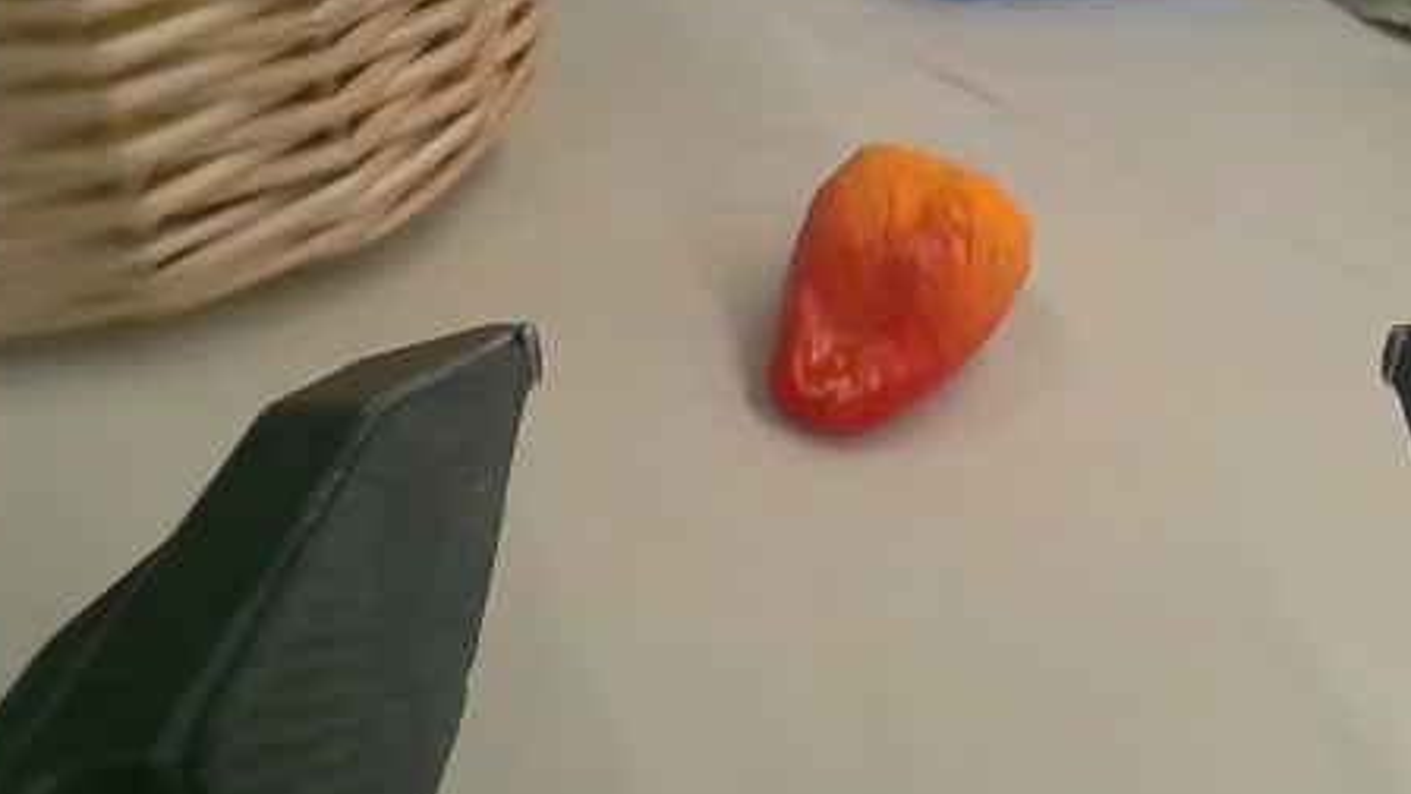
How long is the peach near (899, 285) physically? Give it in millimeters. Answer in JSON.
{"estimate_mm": 62}
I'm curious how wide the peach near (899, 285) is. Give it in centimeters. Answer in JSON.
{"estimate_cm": 4.4}
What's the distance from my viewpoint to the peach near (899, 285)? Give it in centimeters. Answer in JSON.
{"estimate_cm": 25.4}
